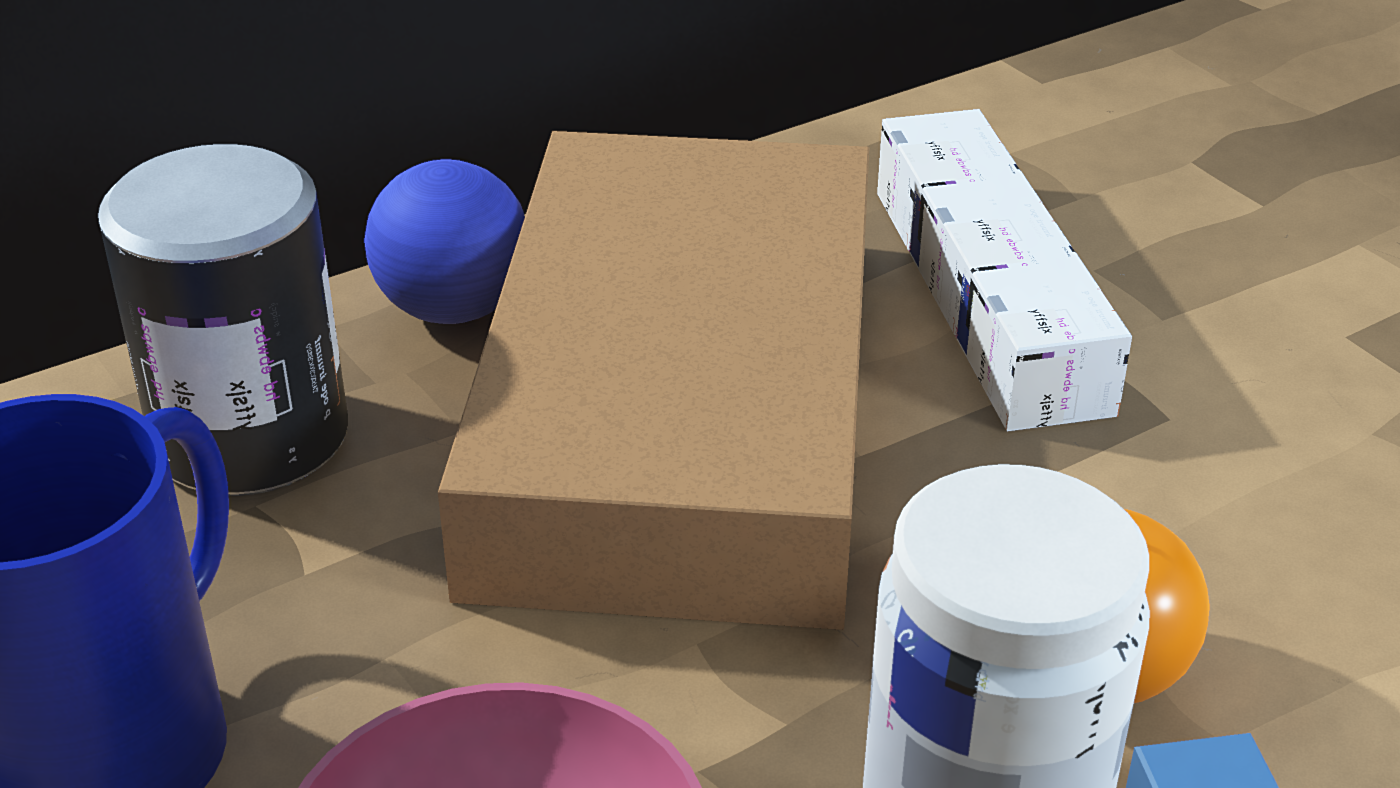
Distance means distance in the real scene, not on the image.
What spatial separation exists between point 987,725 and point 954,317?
33.9 cm

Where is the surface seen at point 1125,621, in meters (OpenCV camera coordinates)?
(0.101, 0.054, 0.446)

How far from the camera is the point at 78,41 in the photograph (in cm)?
101.5

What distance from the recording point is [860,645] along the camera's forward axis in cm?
63.3

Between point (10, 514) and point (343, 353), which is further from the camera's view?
point (343, 353)

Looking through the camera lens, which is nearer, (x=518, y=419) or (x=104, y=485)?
(x=104, y=485)

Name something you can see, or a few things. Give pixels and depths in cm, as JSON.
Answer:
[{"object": "mug", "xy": [106, 598], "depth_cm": 51.6}, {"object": "box", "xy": [669, 387], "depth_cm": 66.1}]

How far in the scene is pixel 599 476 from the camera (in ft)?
2.04

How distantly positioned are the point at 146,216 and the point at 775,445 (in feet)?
0.75

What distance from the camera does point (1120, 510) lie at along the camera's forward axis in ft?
1.53

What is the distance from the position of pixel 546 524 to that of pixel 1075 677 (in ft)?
0.74

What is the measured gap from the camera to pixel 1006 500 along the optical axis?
1.543 ft

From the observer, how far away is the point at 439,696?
0.57m

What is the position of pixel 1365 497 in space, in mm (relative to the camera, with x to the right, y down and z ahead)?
(245, 38, 694)

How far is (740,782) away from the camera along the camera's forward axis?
585 mm

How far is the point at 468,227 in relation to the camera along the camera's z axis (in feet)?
2.42

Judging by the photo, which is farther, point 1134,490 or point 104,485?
point 1134,490

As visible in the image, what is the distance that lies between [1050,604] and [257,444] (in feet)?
1.11
